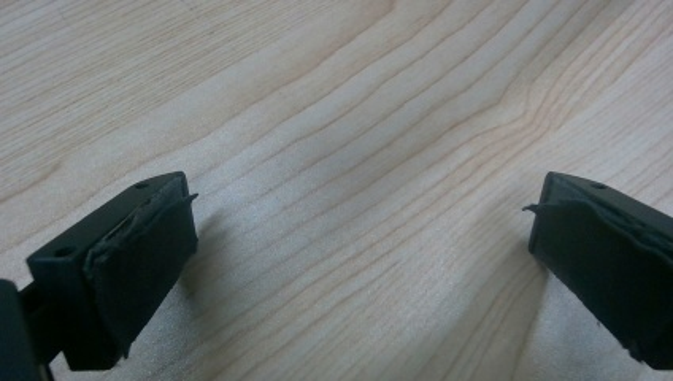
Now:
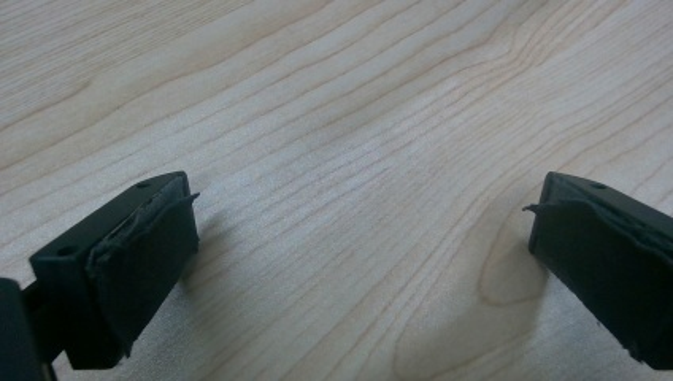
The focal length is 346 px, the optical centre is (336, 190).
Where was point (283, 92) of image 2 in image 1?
[277, 171]
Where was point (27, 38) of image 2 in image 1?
out of view
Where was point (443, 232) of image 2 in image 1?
[463, 339]
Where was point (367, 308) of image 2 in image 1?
out of view
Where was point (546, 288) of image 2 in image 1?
moved
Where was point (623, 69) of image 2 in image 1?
[647, 130]
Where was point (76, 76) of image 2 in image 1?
[43, 158]
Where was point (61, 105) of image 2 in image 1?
[25, 194]
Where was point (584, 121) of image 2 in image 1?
hidden
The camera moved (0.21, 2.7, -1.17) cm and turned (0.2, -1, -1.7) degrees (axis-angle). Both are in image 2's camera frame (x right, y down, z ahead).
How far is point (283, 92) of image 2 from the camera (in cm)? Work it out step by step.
In image 1: (277, 171)
Lens distortion: small
Corrected for the turn = (277, 171) rotated by (-0.2, 1, 1.7) degrees = (284, 171)
Shift in y = 171 - 92 = 79 px
Pixels from centre = 171 - 190 = -19 px
Depth = (focal length × move down - pixels from centre × move ahead) / shift = (346 × 2.7 - (-19) × (-1.17)) / 79 = (934.2 - 22.23) / 79 = 911.97 / 79 = 11.5 cm
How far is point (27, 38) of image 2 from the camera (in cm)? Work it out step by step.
In image 1: out of view, so can't triangulate
Depth by eye ≈ 12.4 cm
